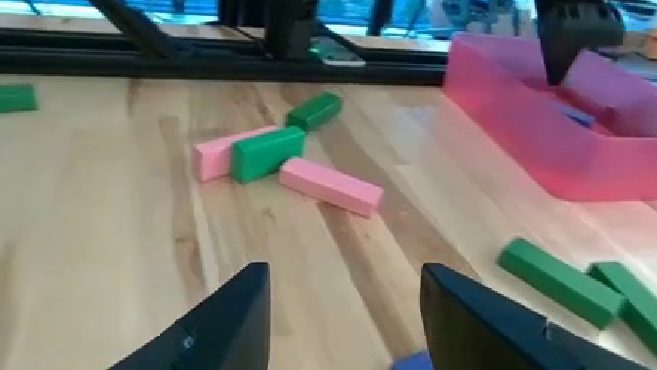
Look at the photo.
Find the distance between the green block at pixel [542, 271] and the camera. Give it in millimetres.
310mm
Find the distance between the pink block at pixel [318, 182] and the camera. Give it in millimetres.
355mm
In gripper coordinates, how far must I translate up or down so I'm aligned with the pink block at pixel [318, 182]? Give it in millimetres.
Down 57mm
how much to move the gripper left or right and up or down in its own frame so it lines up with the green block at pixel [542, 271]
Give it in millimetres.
Right 135mm / down 96mm
